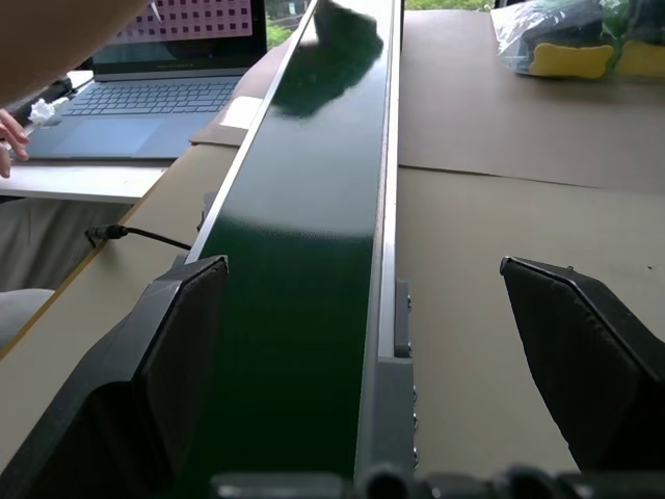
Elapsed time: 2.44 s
Prompt: Can you tell how far the conveyor belt at (301, 260) is from the camera (centimetres)?
Response: About 17.3 cm.

Prompt: The point at (653, 75) or the point at (342, 130), farther from camera?
Response: The point at (653, 75).

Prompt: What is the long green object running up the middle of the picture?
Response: A conveyor belt

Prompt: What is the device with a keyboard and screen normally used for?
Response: Computing tasks, such as typing and browsing

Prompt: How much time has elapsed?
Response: 2.44 s

Prompt: Find the distance between the point at (587, 59) and the camera. (in centimetres)
Response: About 39.0 cm.

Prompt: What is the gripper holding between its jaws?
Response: Nothing, the jaws are open and empty

